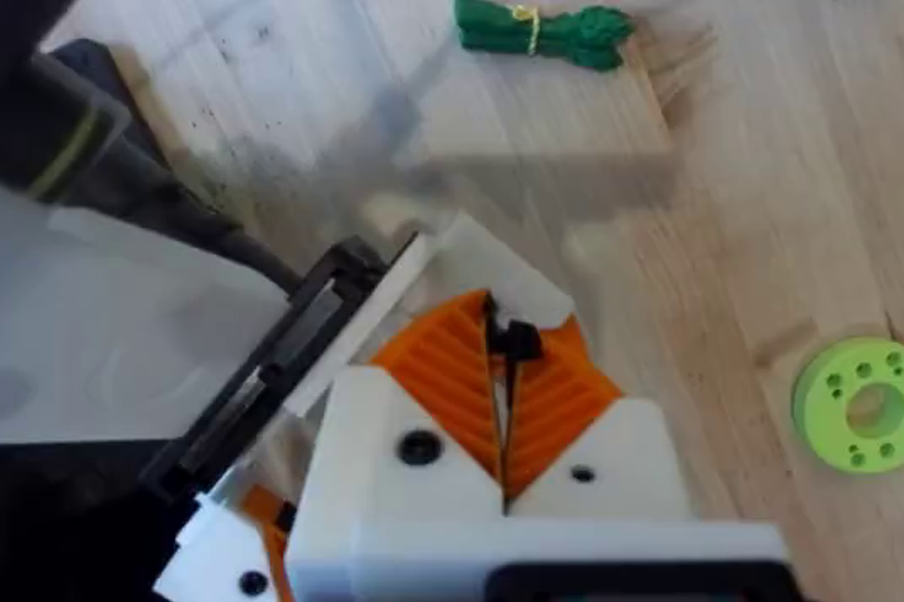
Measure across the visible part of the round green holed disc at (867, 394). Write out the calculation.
Physical size ≈ 8.9 cm
Opposite edges: (867, 338), (867, 473)
Apparent size = 473 − 338 = 135 px
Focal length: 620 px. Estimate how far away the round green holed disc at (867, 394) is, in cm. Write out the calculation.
Depth = focal length × physical size ÷ apparent size = 620 × 8.9 ÷ 135 = 40.9 cm
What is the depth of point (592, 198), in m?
0.383
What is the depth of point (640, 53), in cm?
36.8
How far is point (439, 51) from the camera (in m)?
0.366
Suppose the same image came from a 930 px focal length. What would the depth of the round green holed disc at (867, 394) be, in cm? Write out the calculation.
Depth = focal length × physical size ÷ apparent size = 930 × 8.9 ÷ 135 = 61.3 cm
